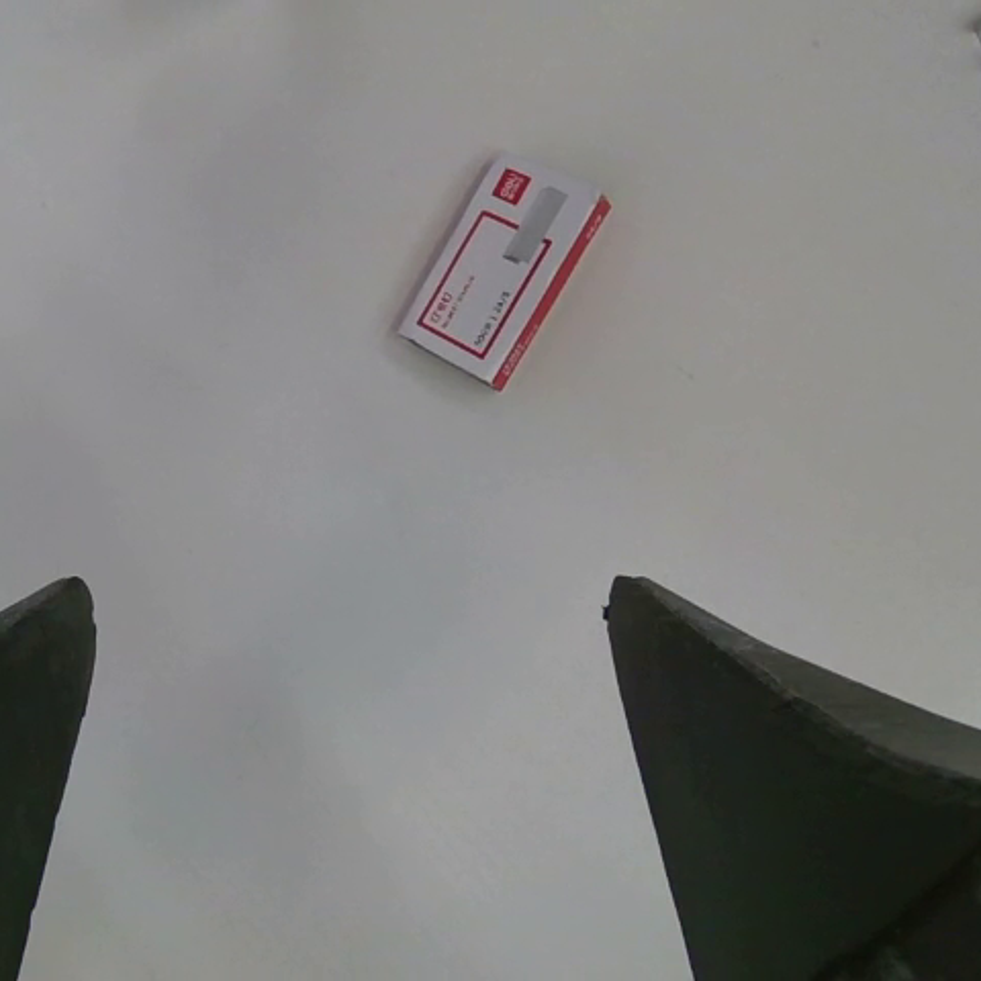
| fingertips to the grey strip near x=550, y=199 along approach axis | 17.2 cm |
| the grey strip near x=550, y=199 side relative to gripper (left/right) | Right |
